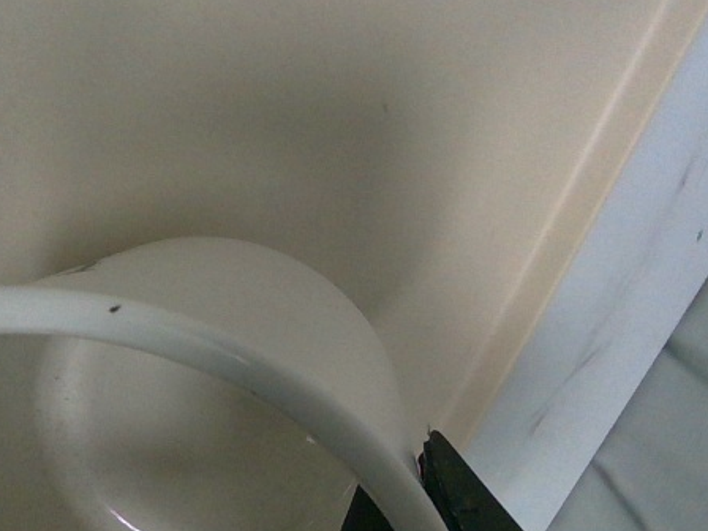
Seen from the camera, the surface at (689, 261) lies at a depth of 28.3 centimetres.
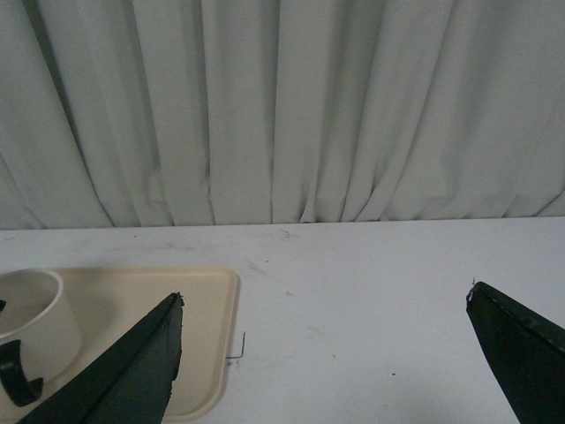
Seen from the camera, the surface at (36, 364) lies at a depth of 31.9 centimetres.
